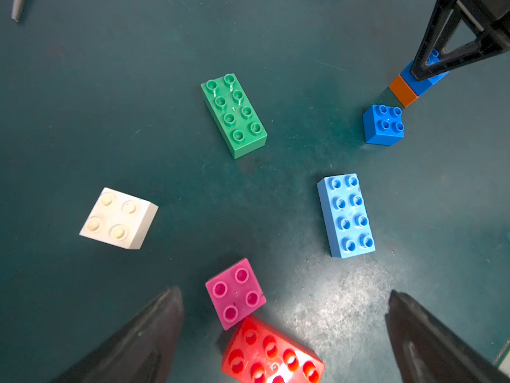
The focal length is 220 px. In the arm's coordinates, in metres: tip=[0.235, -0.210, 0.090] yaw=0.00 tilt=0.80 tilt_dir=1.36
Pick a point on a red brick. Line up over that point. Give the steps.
Red brick: pixel (270, 353)
Going straight down, the gripper lands at: (264, 285)
Offset right in the picture ≈ 0.002 m
Offset up in the picture ≈ -0.037 m
Picture right, in the arm's axes = (cos(yaw), sin(yaw)) = (cos(0.00), sin(0.00)) = (1.000, 0.000)
Picture up, in the arm's axes = (-sin(yaw), cos(yaw)) = (0.000, 1.000)
Move = offset right × picture right + offset up × picture up = 0.002 × (1.000, 0.000) + (-0.037) × (0.000, 1.000) = (0.002, -0.037) m
Goal = tip + move = (0.235, -0.210) + (0.002, -0.037) = (0.237, -0.247) m
Distance to move = √(0.002² + (-0.037)²) = 0.037 m
Lined up to begin with (within 0.02 m)? 0.037 ≥ 0.02, so no
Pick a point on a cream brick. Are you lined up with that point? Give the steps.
Cream brick: pixel (118, 217)
Going straight down, the gripper lands at: (264, 285)
Offset right in the picture ≈ -0.102 m
Offset up in the picture ≈ 0.043 m
Picture right, in the arm's axes = (cos(yaw), sin(yaw)) = (cos(0.00), sin(0.00)) = (1.000, 0.000)
Picture up, in the arm's axes = (-sin(yaw), cos(yaw)) = (0.000, 1.000)
Move = offset right × picture right + offset up × picture up = -0.102 × (1.000, 0.000) + 0.043 × (0.000, 1.000) = (-0.102, 0.043) m
Goal = tip + move = (0.235, -0.210) + (-0.102, 0.043) = (0.133, -0.167) m
Distance to move = √((-0.102)² + 0.043²) = 0.111 m
Lined up (within 0.02 m)? 0.111 ≥ 0.02, so no
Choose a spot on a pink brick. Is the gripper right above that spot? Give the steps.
Pink brick: pixel (236, 294)
Going straight down, the gripper lands at: (264, 285)
Offset right in the picture ≈ -0.022 m
Offset up in the picture ≈ -0.003 m
Picture right, in the arm's axes = (cos(yaw), sin(yaw)) = (cos(0.00), sin(0.00)) = (1.000, 0.000)
Picture up, in the arm's axes = (-sin(yaw), cos(yaw)) = (0.000, 1.000)
Move = offset right × picture right + offset up × picture up = -0.022 × (1.000, 0.000) + (-0.003) × (0.000, 1.000) = (-0.022, -0.003) m
Goal = tip + move = (0.235, -0.210) + (-0.022, -0.003) = (0.213, -0.213) m
Distance to move = √((-0.022)² + (-0.003)²) = 0.022 m
Lined up (within 0.02 m)? 0.022 ≥ 0.02, so no
